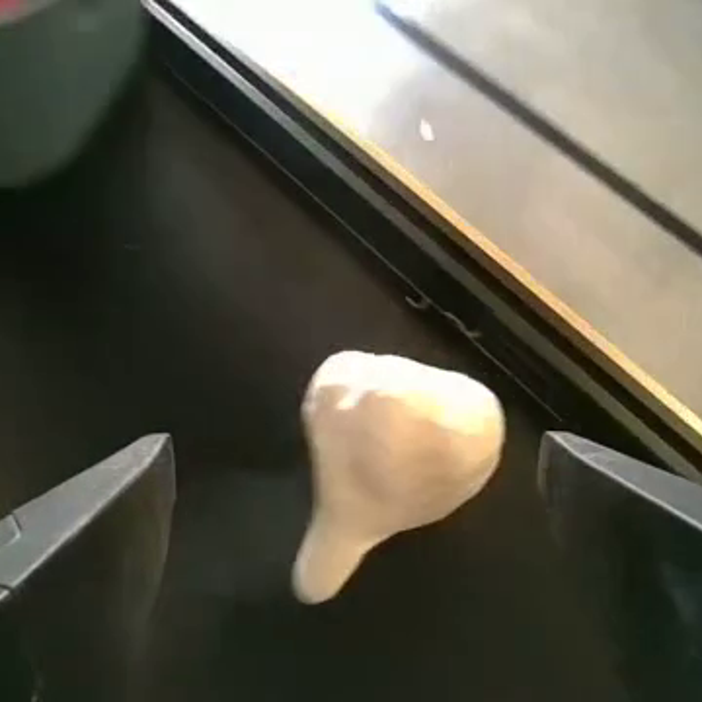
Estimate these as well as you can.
Work out how far left or right the whitish garlic-shaped toy bulb is from the claw. (Unit: inches)
0.4 inches to the right.

If the hand keeps moving straight where it points, how far until the fingertips are level with the whitish garlic-shaped toy bulb?
1: 3.2 inches 2: 5.6 inches 3: 9.9 inches 4: 1.8 inches
4

Up or down in the image to point at the whitish garlic-shaped toy bulb?
1: down 2: up
1

